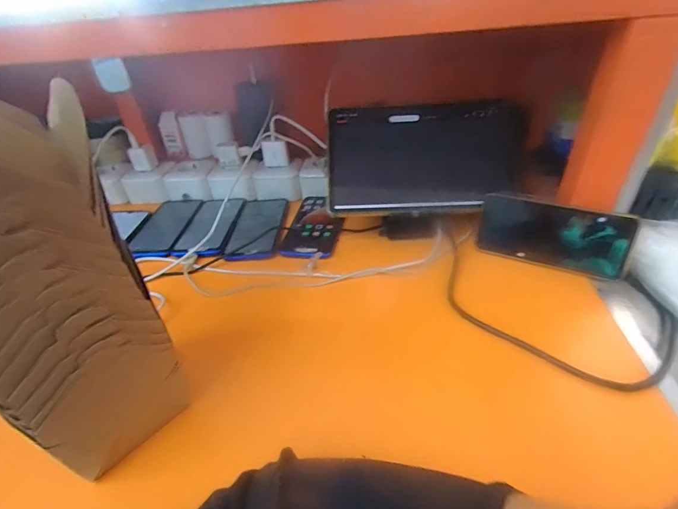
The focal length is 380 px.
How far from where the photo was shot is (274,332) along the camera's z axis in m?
0.433

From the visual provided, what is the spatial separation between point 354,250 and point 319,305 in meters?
0.115

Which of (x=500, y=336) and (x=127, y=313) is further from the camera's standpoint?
(x=500, y=336)

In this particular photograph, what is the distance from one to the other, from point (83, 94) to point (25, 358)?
0.555 meters

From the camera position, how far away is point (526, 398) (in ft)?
1.260

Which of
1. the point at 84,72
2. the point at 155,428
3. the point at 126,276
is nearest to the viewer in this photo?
the point at 126,276

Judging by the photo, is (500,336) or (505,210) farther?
(505,210)

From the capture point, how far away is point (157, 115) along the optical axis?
73.6cm

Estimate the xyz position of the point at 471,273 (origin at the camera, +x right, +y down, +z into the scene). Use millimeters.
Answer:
(163, 24, 470)

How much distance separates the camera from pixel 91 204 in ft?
0.702

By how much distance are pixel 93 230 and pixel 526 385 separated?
401mm

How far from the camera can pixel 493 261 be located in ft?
1.582

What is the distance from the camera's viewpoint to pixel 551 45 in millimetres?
686

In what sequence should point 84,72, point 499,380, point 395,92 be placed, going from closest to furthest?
point 499,380 → point 84,72 → point 395,92

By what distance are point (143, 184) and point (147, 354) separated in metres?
0.544

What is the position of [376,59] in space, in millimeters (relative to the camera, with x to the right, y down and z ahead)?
(65, -339, 662)

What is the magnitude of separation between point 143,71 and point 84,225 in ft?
1.966

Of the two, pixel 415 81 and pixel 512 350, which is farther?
pixel 415 81

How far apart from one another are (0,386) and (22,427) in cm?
3.9

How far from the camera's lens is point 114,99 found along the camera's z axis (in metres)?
0.709

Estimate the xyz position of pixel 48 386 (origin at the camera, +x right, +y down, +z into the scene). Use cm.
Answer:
(-17.8, 8.1, 23.1)

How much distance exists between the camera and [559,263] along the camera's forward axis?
0.470 m

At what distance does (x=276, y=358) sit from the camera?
0.425m
